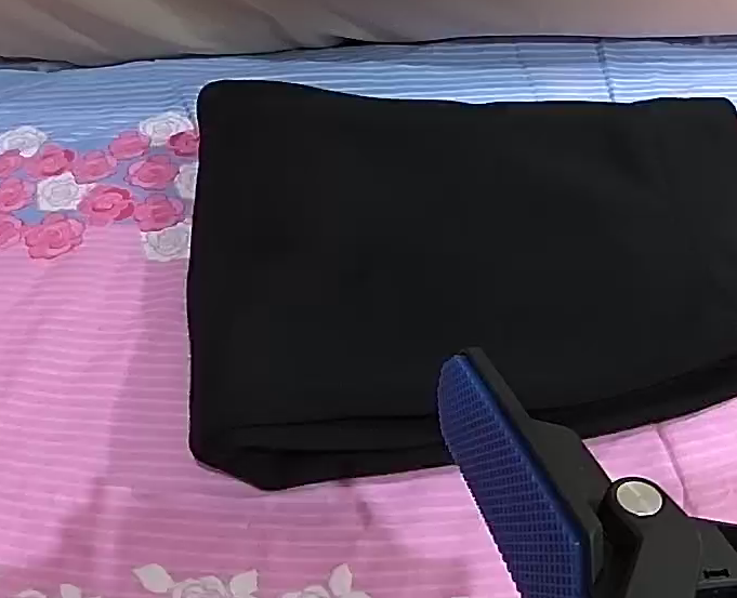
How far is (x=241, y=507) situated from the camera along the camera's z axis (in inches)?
9.77

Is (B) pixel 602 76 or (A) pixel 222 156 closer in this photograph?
(A) pixel 222 156

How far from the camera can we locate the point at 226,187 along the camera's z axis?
12.84 inches

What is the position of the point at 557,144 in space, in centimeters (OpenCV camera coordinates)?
(10.3, -7.7, 33.9)

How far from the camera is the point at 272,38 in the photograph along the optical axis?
44.5cm

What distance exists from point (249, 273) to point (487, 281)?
0.10 m

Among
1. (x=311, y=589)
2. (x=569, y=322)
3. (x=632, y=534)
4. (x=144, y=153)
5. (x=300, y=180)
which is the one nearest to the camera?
(x=632, y=534)

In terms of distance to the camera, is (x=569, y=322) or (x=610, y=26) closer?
(x=569, y=322)

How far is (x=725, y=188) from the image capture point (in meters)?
0.32

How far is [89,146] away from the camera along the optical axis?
397mm

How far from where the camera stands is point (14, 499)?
23.5 centimetres

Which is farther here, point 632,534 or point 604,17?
point 604,17

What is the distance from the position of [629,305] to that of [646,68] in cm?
27.5

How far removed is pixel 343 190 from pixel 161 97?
19.4 centimetres

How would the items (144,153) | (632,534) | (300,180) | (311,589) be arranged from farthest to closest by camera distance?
(144,153)
(300,180)
(311,589)
(632,534)

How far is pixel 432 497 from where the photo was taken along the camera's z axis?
25.6 cm

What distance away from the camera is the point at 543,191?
31.9 cm

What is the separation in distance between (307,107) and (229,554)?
9.18 inches

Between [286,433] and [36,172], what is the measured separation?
0.842 ft

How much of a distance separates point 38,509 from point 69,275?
136 millimetres

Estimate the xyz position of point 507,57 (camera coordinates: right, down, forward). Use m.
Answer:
(0.108, -0.170, 0.462)

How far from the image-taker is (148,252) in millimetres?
337

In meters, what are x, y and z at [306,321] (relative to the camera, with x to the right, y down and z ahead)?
(-0.025, 0.009, 0.270)
